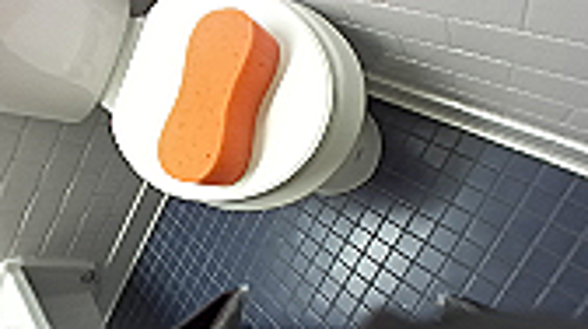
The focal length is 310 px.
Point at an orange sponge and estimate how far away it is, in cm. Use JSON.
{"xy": [232, 50], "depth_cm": 37.1}
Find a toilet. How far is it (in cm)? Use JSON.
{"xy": [316, 124], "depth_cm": 36.6}
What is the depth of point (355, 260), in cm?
77.1
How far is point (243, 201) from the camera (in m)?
0.454
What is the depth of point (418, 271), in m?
0.695
